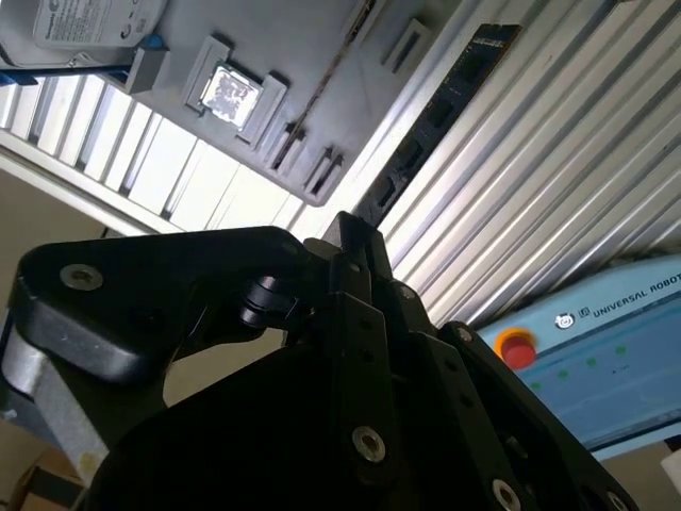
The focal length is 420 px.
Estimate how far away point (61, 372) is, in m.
0.07
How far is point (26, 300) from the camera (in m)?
0.07
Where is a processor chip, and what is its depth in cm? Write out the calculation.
Pixel: (230, 95)
Opposite edges: (208, 83), (254, 109)
Span in the image = √((254 − 208)² + (109 − 83)²) = 53 px
Real span ≈ 3.7 cm
Distance = focal length × real span ÷ span in the image = 420 × 3.7 ÷ 53 = 29.3 cm
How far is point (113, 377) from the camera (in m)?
0.07
